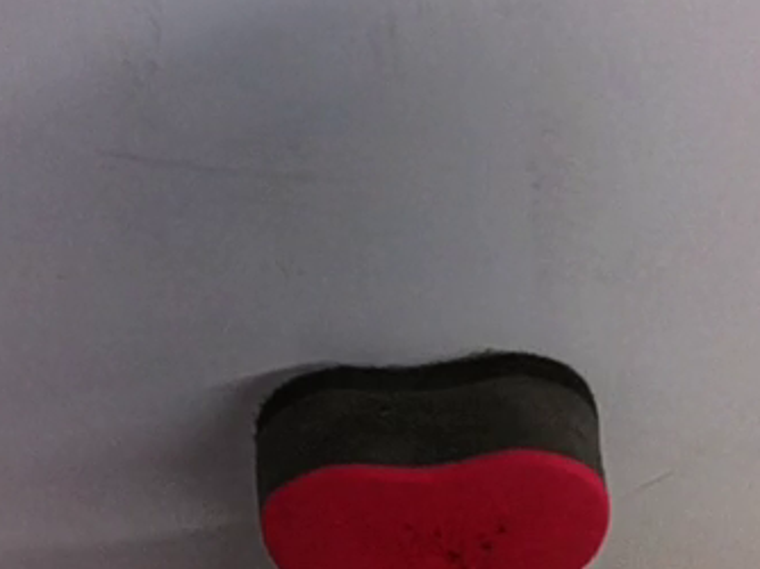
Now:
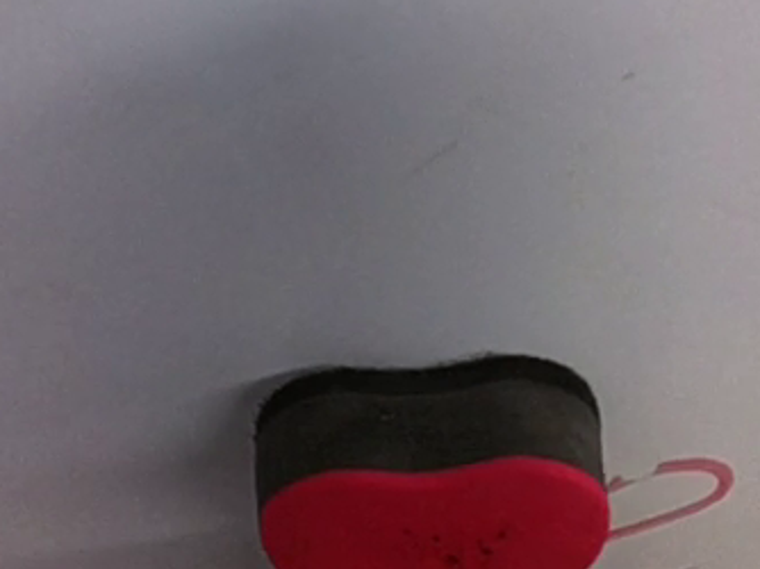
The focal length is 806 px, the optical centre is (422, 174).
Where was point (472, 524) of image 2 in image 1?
moved
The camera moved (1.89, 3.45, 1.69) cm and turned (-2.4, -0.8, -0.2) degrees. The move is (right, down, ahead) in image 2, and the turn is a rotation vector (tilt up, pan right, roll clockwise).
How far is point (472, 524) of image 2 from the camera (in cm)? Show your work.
Match in image 1: it moved, so can't triangulate
Estimated depth: about 7.3 cm
